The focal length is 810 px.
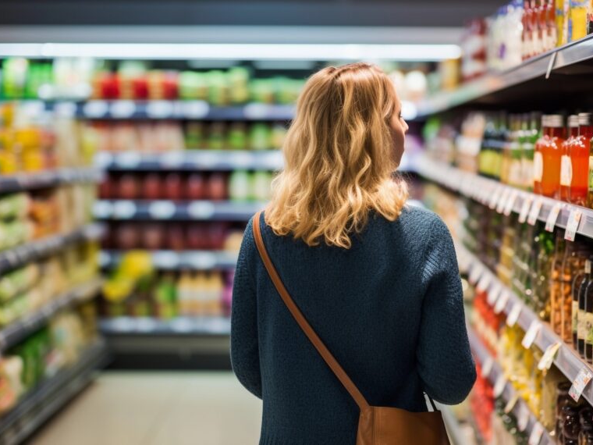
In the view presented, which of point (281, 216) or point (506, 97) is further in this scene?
point (506, 97)

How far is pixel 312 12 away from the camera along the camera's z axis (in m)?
5.93

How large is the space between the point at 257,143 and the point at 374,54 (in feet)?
3.97

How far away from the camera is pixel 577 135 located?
2.29 meters

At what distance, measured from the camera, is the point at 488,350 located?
358 cm

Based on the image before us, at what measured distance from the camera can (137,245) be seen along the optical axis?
22.3ft

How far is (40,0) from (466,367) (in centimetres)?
507

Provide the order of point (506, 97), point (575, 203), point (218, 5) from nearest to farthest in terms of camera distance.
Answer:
point (575, 203), point (506, 97), point (218, 5)

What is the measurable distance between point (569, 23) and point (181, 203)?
15.5ft

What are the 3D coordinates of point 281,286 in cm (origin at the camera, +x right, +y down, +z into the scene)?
(-4, 15, 187)

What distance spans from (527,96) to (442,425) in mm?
2035

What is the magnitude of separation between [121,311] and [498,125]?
4061 millimetres

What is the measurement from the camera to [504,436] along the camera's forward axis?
3.18 m

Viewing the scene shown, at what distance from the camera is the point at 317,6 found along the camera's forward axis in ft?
19.4

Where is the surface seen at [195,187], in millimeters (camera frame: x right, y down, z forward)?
(-827, -284, 6657)

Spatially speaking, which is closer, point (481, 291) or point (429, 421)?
point (429, 421)

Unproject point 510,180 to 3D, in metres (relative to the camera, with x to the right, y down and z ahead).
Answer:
(0.82, -0.16, 3.07)

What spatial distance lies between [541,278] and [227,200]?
14.2 ft

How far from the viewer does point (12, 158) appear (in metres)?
4.59

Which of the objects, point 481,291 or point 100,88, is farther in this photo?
point 100,88

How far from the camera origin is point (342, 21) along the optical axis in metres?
5.93

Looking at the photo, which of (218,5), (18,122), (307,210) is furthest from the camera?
(218,5)

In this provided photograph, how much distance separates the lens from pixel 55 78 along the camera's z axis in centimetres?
665
